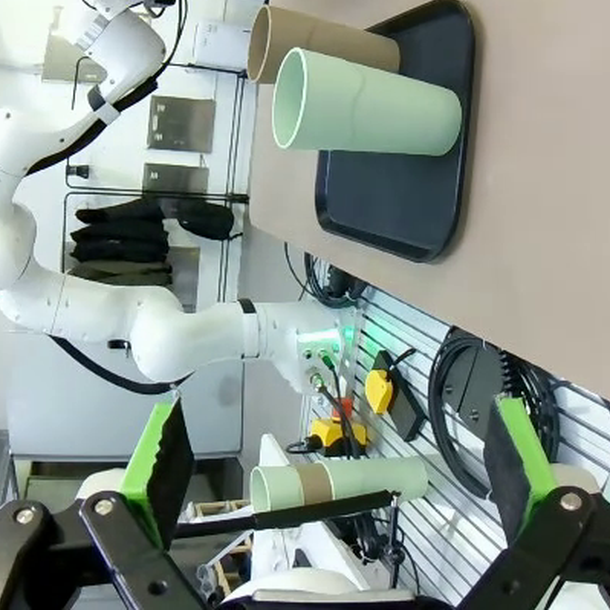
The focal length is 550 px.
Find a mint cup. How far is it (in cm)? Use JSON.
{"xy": [337, 104], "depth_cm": 43.5}
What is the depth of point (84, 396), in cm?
420.9
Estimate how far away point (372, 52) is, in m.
0.584
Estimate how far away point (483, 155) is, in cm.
46.5
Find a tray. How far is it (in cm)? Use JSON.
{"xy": [393, 204], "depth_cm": 61.0}
